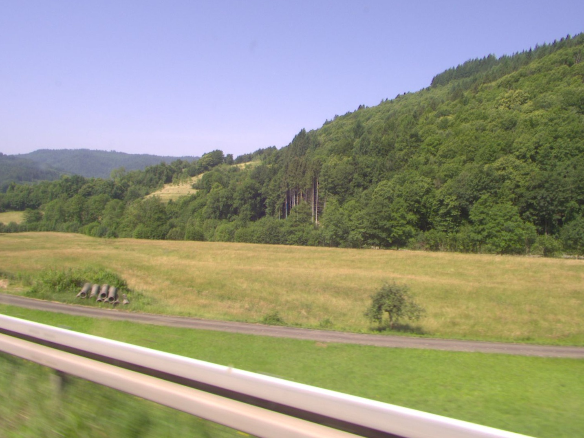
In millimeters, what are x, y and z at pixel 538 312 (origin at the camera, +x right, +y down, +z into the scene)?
(26850, 9797, 43767)

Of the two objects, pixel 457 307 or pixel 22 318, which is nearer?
pixel 22 318

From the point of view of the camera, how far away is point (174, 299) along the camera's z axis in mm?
48530

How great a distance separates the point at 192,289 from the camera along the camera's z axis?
55486 millimetres

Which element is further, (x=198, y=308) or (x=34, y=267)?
(x=34, y=267)

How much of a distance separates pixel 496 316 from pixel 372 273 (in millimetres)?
23708

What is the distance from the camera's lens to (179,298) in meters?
51.2

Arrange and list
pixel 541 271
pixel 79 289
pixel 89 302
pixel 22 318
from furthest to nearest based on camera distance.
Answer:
pixel 541 271 > pixel 79 289 > pixel 89 302 > pixel 22 318

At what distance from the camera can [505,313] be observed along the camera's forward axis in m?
43.2

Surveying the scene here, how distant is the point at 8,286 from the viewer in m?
44.3

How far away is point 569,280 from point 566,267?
15277 mm

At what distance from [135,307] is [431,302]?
3325 cm

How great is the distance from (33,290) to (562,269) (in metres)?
85.6

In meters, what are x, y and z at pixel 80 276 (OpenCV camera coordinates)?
(-22.81, 6.01, 42.73)

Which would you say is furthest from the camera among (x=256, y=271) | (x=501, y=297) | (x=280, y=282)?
(x=256, y=271)

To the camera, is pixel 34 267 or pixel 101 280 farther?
pixel 34 267

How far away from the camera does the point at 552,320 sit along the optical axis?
40822 millimetres

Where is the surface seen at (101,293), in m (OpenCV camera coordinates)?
(-19.09, 7.23, 39.72)

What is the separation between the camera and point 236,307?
45.7m

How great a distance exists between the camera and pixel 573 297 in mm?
48736

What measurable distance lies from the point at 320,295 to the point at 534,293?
2720 centimetres

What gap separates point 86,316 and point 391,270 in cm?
5288

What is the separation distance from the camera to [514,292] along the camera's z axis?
5178cm
